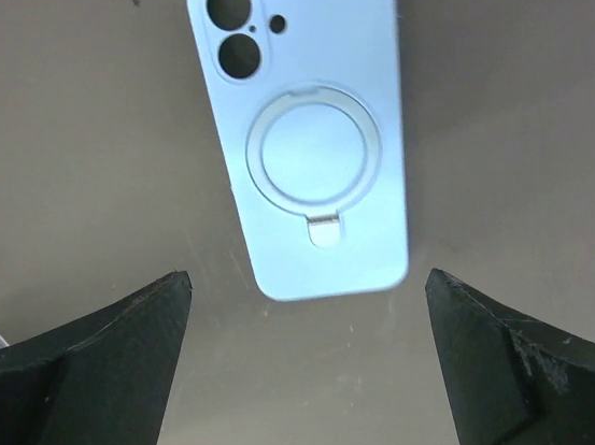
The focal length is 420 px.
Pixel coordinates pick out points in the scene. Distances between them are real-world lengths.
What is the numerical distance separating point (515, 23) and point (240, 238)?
0.151 m

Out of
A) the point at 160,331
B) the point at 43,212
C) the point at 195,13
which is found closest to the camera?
the point at 160,331

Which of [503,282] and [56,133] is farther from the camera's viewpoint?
[503,282]

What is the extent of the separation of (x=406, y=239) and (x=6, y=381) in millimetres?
166

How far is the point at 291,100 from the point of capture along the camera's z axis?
167mm

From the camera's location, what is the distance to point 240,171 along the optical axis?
0.594ft

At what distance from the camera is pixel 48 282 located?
0.748ft

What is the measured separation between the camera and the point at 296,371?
0.252m

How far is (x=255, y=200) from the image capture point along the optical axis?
0.187 m

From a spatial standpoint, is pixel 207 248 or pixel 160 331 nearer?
pixel 160 331

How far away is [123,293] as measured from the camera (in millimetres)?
229

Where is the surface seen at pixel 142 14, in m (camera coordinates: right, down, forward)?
(-0.061, -0.082, 0.166)

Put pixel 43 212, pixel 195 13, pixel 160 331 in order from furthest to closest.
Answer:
pixel 43 212 > pixel 195 13 > pixel 160 331

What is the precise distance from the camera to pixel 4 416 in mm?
61

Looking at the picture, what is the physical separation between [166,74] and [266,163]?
0.056 meters

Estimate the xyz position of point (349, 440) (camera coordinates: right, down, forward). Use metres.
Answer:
(0.035, 0.147, 0.280)

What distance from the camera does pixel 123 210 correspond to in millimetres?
206

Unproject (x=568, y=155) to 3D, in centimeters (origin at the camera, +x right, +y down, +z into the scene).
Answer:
(12.2, -3.0, 18.6)

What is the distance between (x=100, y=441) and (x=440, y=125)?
165 mm

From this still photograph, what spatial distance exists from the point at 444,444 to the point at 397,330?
0.359 ft

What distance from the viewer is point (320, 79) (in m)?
0.164
